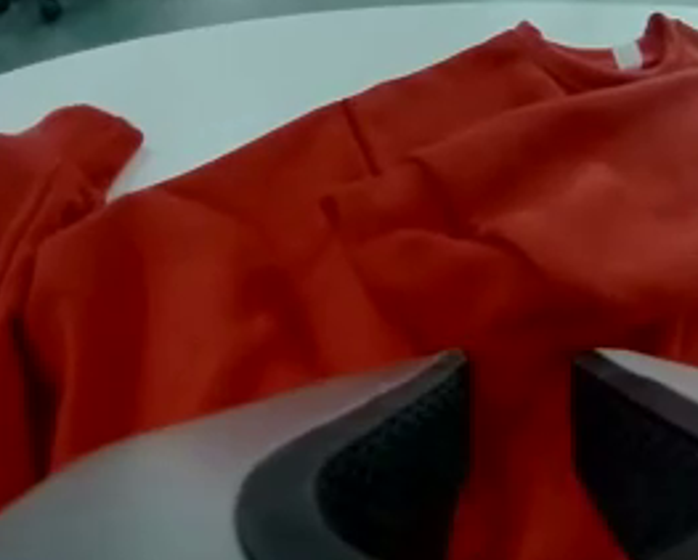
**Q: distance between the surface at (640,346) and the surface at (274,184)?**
Approximately 14.8 centimetres.

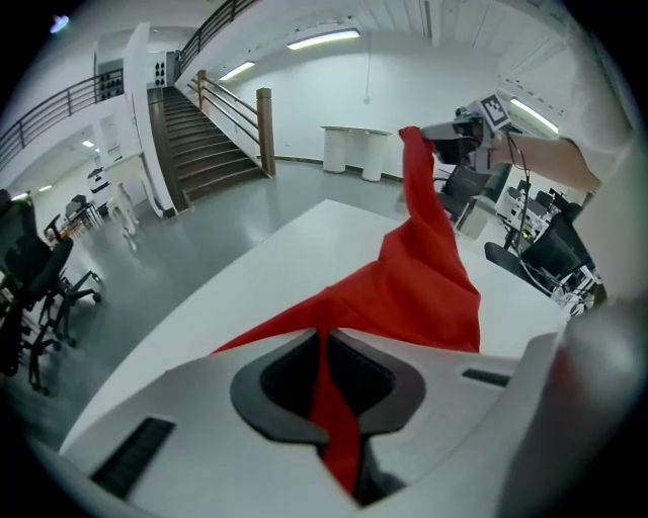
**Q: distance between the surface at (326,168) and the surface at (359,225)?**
Approximately 266.6 centimetres.

